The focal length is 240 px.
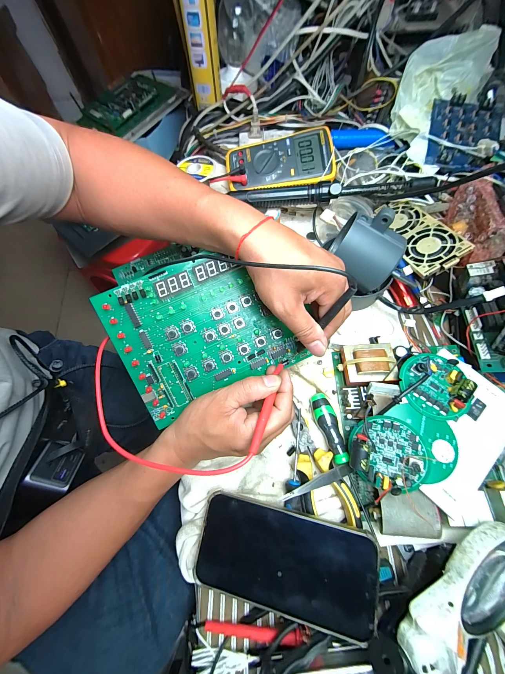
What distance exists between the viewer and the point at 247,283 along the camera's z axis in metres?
0.278

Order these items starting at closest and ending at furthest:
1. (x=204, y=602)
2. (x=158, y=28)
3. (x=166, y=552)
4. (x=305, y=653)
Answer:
(x=305, y=653), (x=204, y=602), (x=166, y=552), (x=158, y=28)

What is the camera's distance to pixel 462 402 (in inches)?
9.78

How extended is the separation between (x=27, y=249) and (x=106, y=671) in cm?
158.9

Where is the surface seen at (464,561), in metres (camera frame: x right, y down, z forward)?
(0.176, 0.187, 0.203)

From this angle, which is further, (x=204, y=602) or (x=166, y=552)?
(x=166, y=552)

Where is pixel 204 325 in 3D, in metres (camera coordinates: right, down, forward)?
(-0.054, -0.014, 0.276)

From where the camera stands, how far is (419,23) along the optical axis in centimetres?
39.9

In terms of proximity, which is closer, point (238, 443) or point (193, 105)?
point (238, 443)

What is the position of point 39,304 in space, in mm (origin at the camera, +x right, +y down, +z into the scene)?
(-1044, -161, 1198)

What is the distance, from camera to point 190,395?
0.279 m

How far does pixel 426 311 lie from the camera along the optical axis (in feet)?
1.002

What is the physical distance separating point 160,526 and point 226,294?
0.981 ft

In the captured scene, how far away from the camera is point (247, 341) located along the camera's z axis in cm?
28.5

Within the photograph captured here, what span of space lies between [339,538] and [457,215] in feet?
1.366

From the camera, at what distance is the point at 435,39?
0.392 meters

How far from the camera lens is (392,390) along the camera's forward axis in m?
0.272

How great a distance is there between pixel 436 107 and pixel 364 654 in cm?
69.3

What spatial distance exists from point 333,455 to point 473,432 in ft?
0.467

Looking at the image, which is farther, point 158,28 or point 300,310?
point 158,28

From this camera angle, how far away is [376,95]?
44.9 cm

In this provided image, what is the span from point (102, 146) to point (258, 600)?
441mm

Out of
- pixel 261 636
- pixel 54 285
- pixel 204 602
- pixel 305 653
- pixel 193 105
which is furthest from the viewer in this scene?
pixel 54 285
